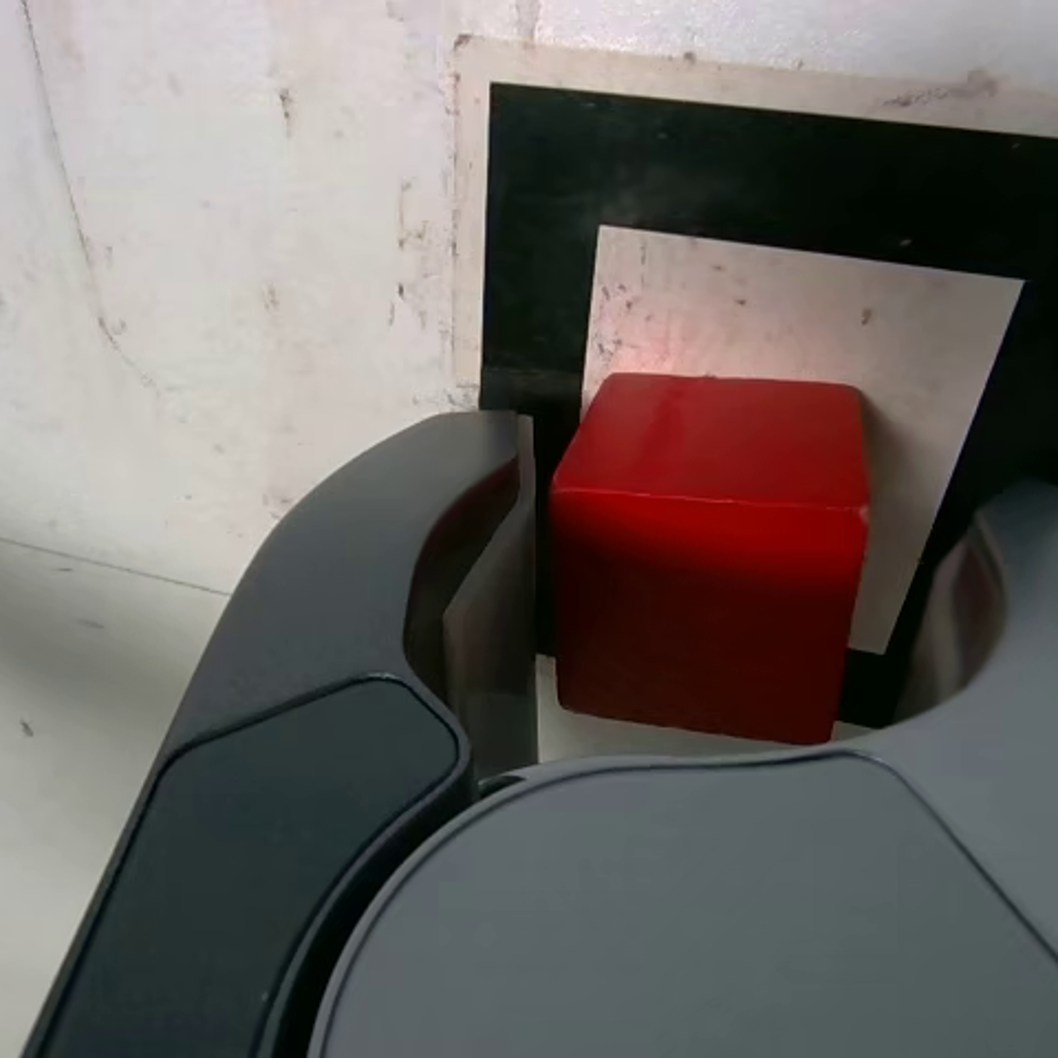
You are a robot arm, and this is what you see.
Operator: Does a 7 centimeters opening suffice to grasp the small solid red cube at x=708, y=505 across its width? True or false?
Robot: True
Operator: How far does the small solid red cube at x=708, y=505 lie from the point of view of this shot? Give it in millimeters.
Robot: Approximately 110 millimeters
